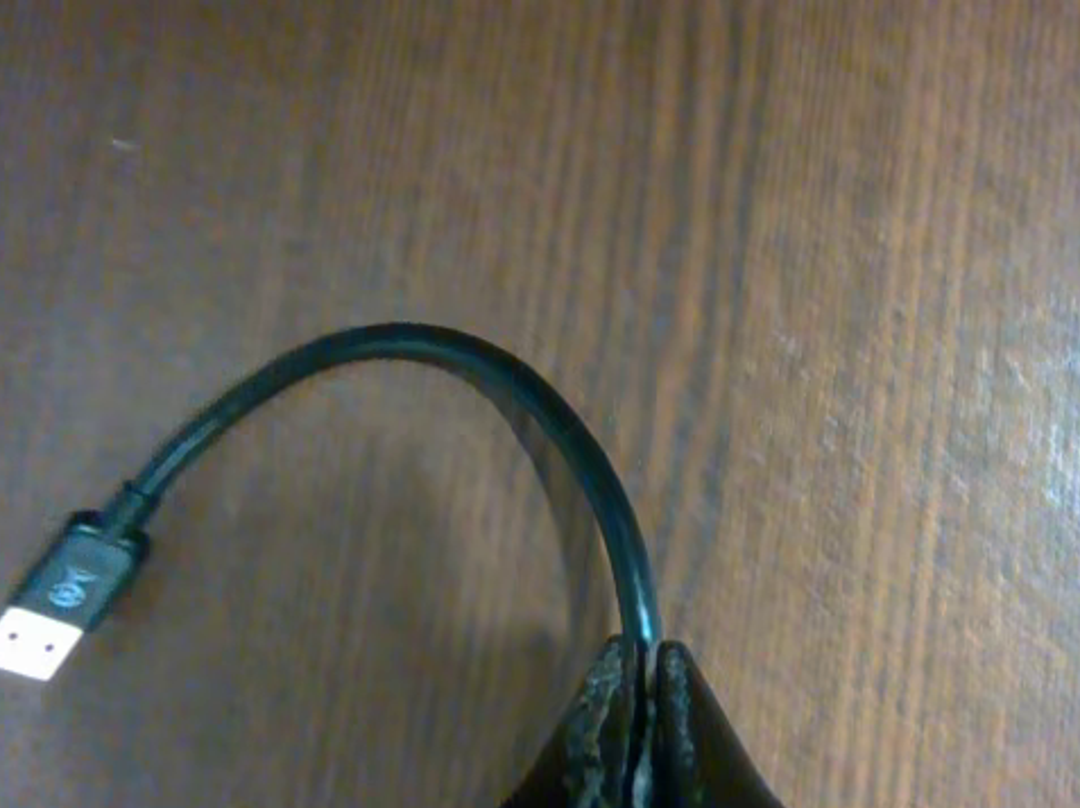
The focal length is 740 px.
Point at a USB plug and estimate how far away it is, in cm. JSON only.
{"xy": [84, 569], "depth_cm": 14.3}
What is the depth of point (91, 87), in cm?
17.3
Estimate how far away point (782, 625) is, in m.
0.115
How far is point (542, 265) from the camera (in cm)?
13.5
